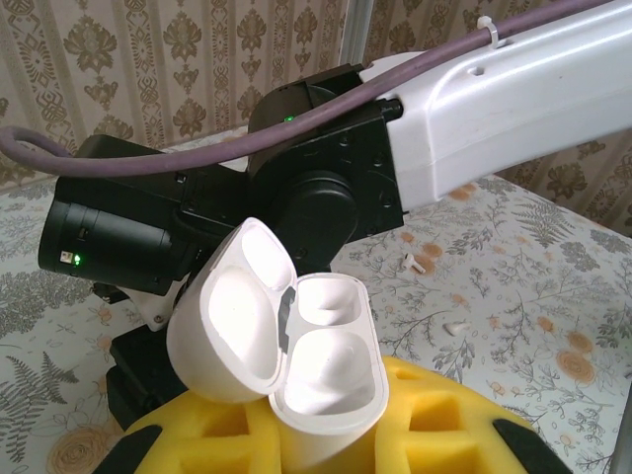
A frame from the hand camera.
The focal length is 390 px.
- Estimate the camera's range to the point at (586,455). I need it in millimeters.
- ~342 mm
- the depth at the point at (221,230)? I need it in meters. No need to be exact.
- ~0.18 m
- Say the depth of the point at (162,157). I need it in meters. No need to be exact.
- ~0.15 m
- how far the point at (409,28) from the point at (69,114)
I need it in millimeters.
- ~664 mm
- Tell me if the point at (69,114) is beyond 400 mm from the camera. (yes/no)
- Yes
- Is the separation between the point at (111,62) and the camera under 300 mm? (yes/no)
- No
